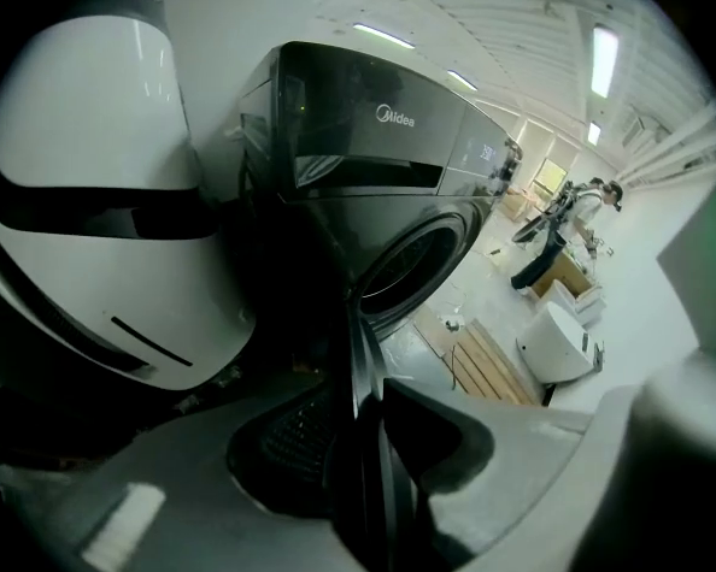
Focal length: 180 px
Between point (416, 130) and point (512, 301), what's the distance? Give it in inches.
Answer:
Around 87 in.
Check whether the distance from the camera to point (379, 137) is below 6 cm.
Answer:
No.
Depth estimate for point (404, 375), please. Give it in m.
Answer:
Around 0.77 m.
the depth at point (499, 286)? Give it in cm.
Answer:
Around 173 cm.
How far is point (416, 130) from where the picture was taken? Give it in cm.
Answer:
Around 15 cm.
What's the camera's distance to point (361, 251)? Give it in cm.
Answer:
Around 26 cm.
